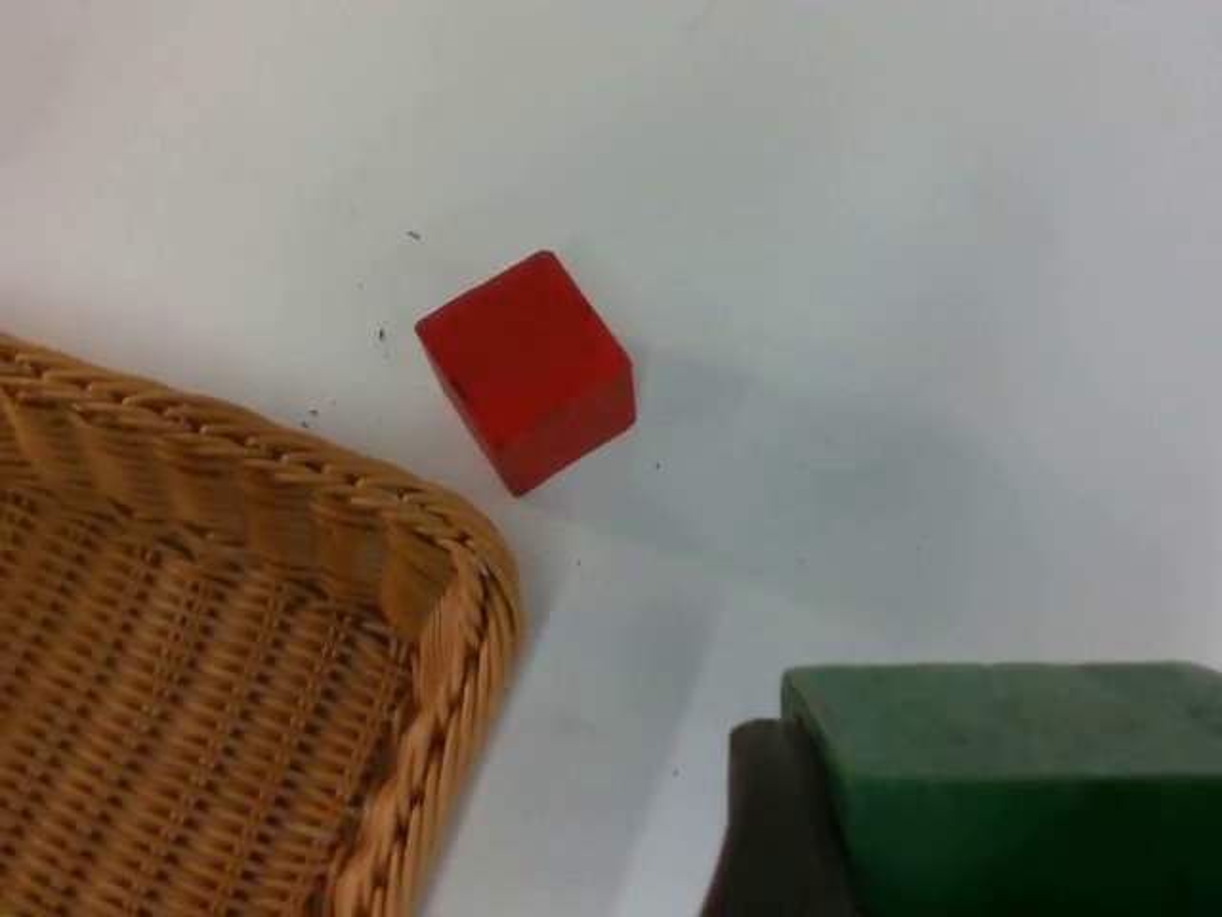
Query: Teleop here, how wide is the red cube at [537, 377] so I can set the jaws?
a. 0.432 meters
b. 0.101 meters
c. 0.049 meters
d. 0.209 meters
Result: c.
